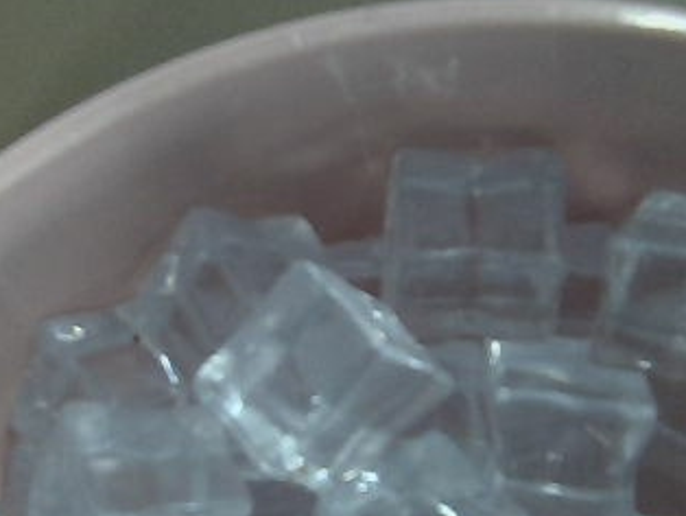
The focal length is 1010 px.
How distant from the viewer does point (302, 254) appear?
144 mm

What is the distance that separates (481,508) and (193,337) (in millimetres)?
47

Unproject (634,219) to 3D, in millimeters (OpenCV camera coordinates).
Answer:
(40, -5, 145)

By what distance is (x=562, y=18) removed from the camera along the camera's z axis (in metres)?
0.123

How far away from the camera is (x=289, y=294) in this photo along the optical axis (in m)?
0.136

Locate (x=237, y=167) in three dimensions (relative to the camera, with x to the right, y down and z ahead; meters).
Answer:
(-0.014, -0.012, 0.136)

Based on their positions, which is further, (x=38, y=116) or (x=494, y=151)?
(x=38, y=116)

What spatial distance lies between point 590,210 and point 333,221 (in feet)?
0.121

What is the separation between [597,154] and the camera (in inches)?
5.63

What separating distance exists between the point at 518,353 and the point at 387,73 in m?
0.045

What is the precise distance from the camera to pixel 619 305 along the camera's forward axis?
0.477 ft

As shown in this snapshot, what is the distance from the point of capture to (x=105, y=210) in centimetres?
12.9

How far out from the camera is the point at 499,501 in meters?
0.144

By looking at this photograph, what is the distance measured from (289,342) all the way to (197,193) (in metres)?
0.024

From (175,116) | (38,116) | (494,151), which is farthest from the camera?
(38,116)

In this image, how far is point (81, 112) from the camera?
0.116 metres

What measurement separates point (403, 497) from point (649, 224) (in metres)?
0.050

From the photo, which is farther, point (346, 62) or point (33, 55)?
point (33, 55)

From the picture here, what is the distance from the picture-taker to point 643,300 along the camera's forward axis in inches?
5.69

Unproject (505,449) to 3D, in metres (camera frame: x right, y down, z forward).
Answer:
(0.023, 0.028, 0.146)

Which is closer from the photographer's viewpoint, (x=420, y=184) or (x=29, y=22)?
(x=420, y=184)

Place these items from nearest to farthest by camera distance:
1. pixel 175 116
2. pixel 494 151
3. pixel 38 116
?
pixel 175 116 < pixel 494 151 < pixel 38 116
